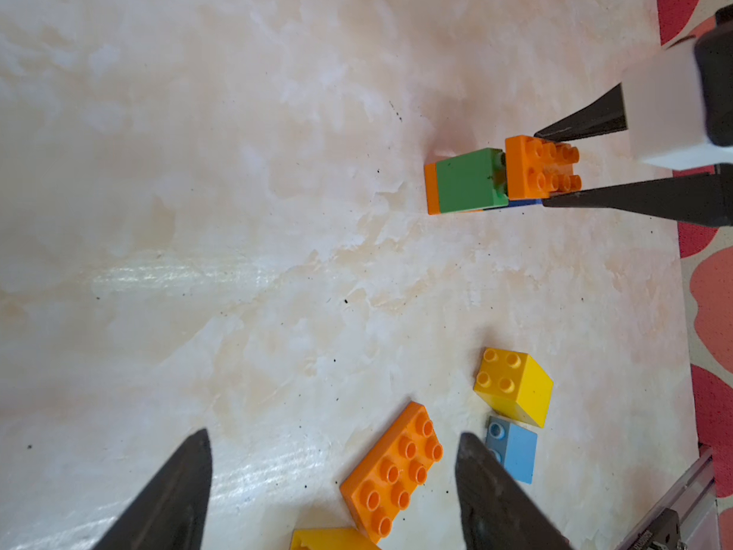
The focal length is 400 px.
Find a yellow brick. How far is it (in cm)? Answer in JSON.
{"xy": [514, 385], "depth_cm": 25.8}
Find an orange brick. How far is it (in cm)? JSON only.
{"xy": [391, 472], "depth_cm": 21.2}
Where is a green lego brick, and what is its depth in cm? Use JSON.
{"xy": [470, 174], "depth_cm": 23.6}
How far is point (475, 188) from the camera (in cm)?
23.4
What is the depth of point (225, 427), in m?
0.17
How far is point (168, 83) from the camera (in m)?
0.17
